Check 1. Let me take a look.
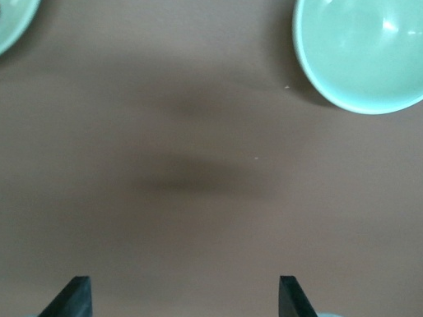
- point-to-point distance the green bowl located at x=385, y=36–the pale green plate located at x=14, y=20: 0.297 m.
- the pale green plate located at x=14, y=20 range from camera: 0.244 m.
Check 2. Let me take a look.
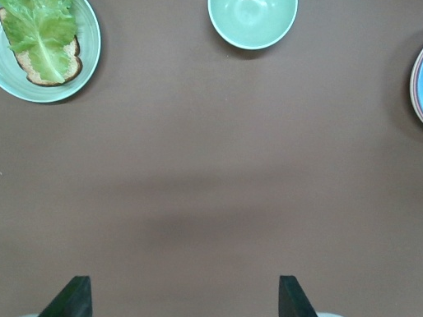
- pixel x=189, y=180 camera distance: 0.567 m.
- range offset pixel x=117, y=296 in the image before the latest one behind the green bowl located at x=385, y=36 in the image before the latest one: 0.094 m.
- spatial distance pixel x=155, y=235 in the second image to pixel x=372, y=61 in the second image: 0.488 m.
